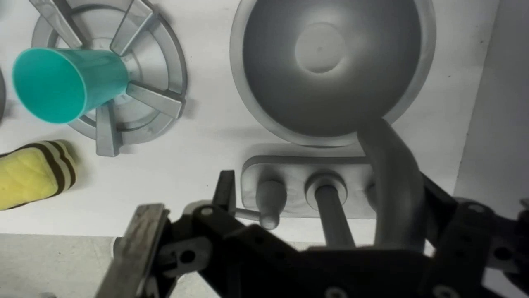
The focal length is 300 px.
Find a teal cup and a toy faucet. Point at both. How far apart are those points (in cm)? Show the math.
Teal cup: pixel (99, 74), depth ≈ 22.3 cm
Toy faucet: pixel (334, 214), depth ≈ 23.1 cm
Offset in the image plane ≈ 20.3 cm
Depth offset = 23.1 - 22.3 = 0.8 cm
Distance = √(offset in the image plane² + depth offset²) = √(20.3² + 0.8²) = 20.3 cm
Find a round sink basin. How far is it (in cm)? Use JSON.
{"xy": [240, 70], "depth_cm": 25.1}
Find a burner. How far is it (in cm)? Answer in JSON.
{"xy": [177, 68], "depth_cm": 25.9}
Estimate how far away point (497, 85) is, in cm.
22.9
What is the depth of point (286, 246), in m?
0.091
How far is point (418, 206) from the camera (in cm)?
13.0
